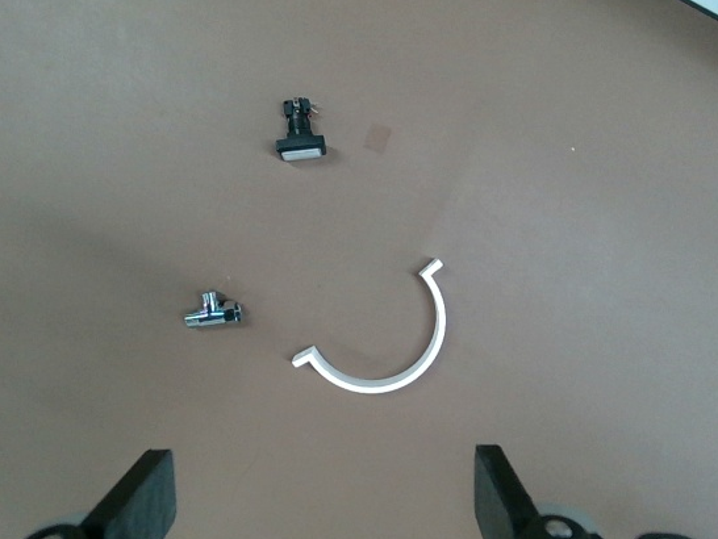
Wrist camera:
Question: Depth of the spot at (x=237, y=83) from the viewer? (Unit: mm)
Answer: 547 millimetres or so.

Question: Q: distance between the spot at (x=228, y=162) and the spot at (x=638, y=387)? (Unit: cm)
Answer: Roughly 52.8 centimetres in a straight line.

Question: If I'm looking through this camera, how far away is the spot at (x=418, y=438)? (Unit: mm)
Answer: Somewhere near 583 millimetres.

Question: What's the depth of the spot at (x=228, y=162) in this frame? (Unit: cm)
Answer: That's 55.4 centimetres.

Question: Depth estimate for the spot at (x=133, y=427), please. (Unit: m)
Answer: Maybe 0.578 metres.

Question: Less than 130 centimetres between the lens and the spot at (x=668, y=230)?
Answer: Yes.

